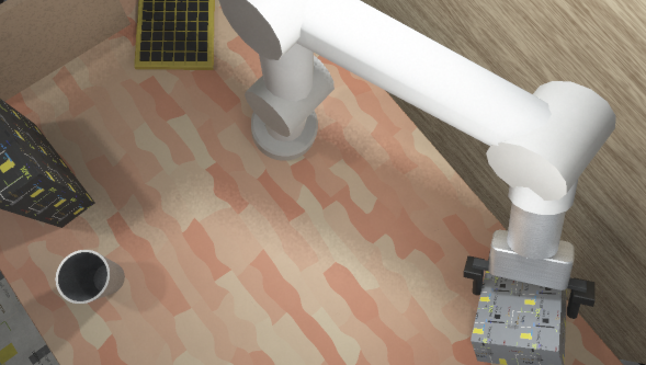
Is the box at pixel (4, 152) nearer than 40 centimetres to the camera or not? nope
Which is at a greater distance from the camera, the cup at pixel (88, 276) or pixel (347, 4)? cup at pixel (88, 276)
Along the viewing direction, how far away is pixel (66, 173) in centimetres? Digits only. 66.8
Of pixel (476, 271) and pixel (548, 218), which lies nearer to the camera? pixel (548, 218)
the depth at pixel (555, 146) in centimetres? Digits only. 45.3
